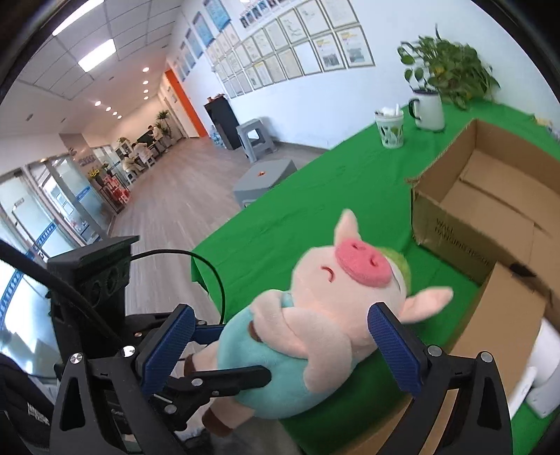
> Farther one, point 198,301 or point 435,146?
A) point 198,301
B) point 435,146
A) point 198,301
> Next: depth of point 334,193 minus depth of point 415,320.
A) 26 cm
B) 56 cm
A) 26 cm
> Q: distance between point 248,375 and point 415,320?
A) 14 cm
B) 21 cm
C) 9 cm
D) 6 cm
A) 14 cm
